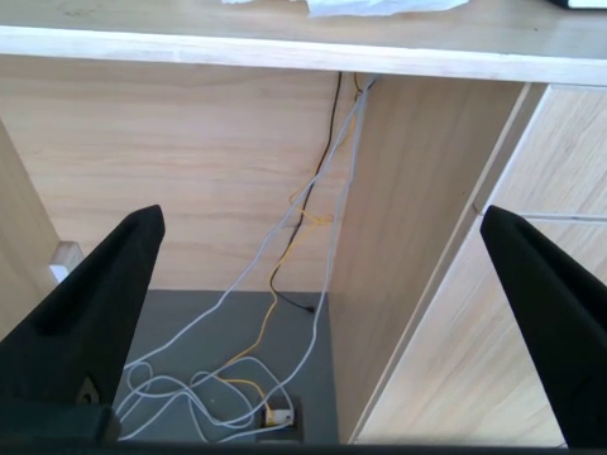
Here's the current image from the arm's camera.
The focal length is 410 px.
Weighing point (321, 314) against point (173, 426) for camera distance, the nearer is point (173, 426).
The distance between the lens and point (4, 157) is 866mm.
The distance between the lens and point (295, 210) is 1039mm.
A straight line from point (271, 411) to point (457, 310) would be 722mm long.
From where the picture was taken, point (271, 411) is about 1045mm away.
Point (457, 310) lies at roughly 476mm from the camera.
